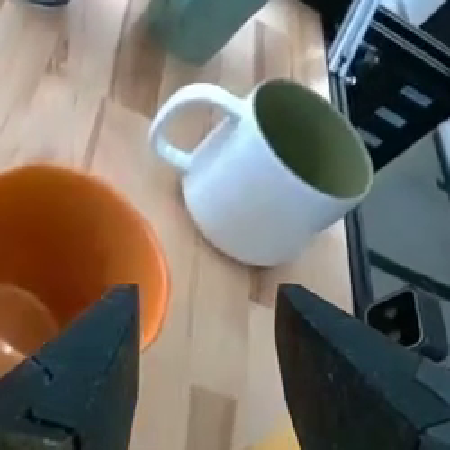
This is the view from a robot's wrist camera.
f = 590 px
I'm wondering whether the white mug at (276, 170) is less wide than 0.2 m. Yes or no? yes
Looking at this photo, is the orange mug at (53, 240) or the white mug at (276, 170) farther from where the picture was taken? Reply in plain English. Comparing the orange mug at (53, 240) with the white mug at (276, 170), the object at greater depth is the white mug.
